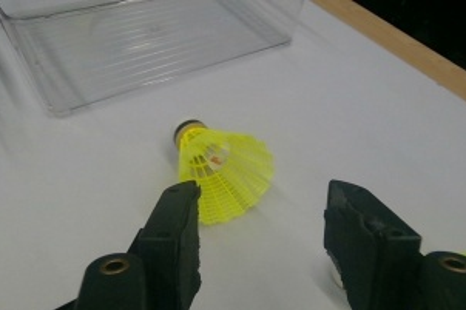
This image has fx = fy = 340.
[request] Need the closer of the yellow shuttlecock at pixel (x=226, y=158) and the container to the camera.
A. the container B. the yellow shuttlecock
[reply] B
[request] Does the width of the yellow shuttlecock at pixel (x=226, y=158) exceed 150 millimetres?
A. Yes B. No
[reply] B
